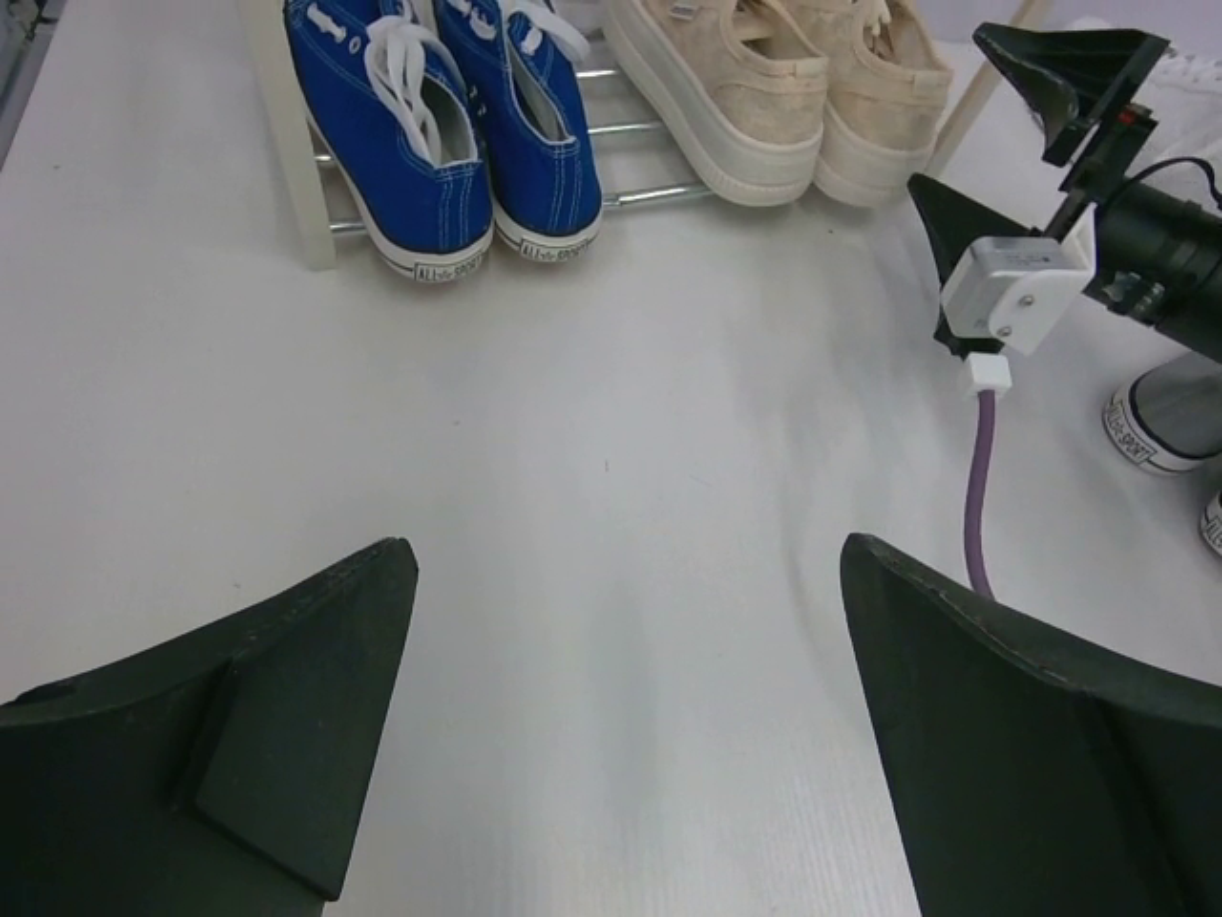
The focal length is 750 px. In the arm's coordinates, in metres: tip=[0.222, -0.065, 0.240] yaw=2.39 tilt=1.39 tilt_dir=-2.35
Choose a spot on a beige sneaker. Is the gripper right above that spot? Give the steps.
Beige sneaker: at (739, 106)
Going straight down, the gripper lands at: (548, 742)
Offset right in the image ≈ 0.088 m
Offset up in the image ≈ 0.344 m
Image right, in the arm's axes = (cos(yaw), sin(yaw)) = (cos(2.39), sin(2.39)) = (-0.731, 0.683)
Image up, in the arm's axes = (-sin(yaw), cos(yaw)) = (-0.683, -0.731)
Move = offset right · image right + offset up · image up = 0.088 · (-0.731, 0.683) + 0.344 · (-0.683, -0.731) = (-0.299, -0.191) m
Target = tip + move = (0.222, -0.065) + (-0.299, -0.191) = (-0.077, -0.256) m
Length of the move = √((-0.299)² + (-0.191)²) = 0.355 m
Lined up (within 0.02 m)? 0.355 ≥ 0.02, so no
